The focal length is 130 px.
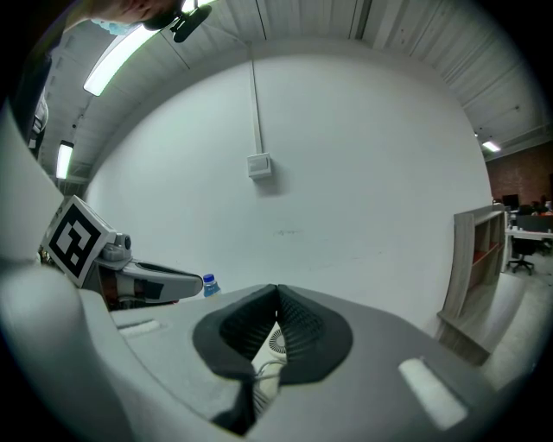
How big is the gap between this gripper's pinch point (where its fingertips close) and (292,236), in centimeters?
40.2

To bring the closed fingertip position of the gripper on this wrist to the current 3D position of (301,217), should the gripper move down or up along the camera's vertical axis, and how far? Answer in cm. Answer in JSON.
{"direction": "up", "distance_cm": 6.2}

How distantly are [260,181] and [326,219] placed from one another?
303mm

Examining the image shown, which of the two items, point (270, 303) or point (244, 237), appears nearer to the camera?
point (270, 303)

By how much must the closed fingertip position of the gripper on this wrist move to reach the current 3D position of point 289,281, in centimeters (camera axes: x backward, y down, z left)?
(-39.3, 19.7, -6.0)

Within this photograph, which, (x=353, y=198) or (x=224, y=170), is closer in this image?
(x=353, y=198)

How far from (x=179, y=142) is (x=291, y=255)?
866 millimetres

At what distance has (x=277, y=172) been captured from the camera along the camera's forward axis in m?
0.510

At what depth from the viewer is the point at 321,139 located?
1.594ft

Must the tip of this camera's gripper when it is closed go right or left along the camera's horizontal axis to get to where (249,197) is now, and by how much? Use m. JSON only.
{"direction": "left", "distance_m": 0.106}

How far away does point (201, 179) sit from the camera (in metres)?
0.558

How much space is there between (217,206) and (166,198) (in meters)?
0.357

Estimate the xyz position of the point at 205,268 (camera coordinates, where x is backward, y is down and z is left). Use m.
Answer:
(-0.553, 0.226, 0.339)

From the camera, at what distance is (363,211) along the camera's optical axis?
466 mm

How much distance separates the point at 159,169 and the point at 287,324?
3.186ft

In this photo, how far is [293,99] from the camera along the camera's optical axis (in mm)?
498

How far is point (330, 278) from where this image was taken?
48.0 cm

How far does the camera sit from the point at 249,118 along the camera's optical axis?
52.6cm

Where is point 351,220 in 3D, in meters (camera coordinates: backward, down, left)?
(-0.473, 0.001, -0.292)

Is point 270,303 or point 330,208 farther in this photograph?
point 330,208

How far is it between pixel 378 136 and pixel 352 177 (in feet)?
0.895

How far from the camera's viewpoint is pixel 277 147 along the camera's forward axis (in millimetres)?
510

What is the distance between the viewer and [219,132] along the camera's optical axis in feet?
1.793

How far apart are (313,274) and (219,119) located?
872 mm

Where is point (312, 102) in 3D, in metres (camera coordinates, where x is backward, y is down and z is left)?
(-0.487, -0.567, -0.170)
